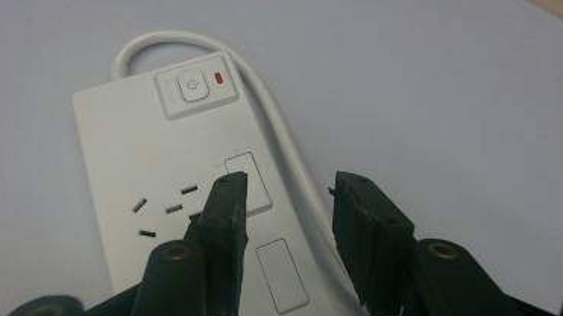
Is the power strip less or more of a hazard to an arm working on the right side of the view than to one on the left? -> less
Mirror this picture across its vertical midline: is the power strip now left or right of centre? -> right
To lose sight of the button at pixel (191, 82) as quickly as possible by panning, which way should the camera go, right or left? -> right
